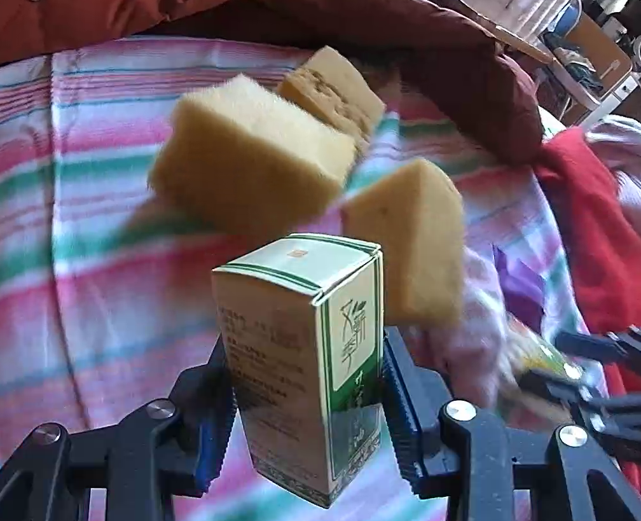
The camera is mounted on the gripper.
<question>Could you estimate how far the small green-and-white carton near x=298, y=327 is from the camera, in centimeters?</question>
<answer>7.5 centimeters</answer>
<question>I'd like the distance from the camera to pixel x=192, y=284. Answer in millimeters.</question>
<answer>168 millimeters</answer>
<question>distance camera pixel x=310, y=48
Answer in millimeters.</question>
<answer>312 millimeters</answer>
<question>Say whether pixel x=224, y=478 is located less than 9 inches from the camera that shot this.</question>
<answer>Yes</answer>
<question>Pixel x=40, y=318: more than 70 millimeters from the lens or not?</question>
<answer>Yes</answer>
